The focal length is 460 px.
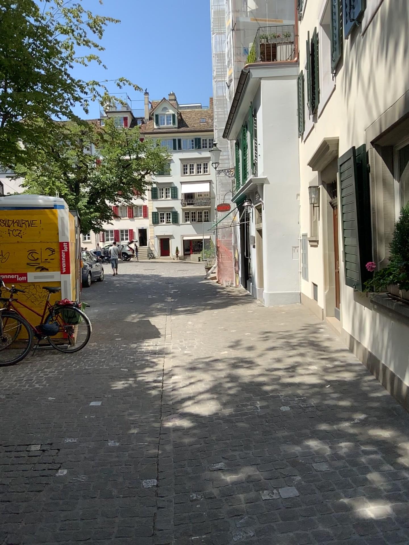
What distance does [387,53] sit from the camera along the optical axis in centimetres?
379

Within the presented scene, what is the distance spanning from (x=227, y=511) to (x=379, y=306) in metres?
2.42

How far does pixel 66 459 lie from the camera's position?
3.30 metres

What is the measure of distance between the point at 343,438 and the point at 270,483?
2.62 feet

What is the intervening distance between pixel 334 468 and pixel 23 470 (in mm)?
2099

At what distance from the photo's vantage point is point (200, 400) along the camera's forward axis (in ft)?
14.5

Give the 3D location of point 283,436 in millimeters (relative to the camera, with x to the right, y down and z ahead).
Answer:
(594, 1261, 3463)

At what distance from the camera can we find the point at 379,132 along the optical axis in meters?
4.07

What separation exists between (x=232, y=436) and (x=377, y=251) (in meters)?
2.42

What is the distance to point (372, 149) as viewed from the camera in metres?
4.52

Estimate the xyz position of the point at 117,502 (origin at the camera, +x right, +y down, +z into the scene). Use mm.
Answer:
(-534, 1403, 2754)

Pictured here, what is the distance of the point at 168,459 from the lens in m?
3.25

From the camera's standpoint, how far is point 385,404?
12.7 ft

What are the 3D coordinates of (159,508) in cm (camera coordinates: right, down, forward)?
(-27, 139, 266)

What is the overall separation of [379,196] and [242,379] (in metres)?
2.39

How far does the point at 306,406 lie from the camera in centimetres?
401

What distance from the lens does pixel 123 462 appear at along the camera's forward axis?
3.25 m
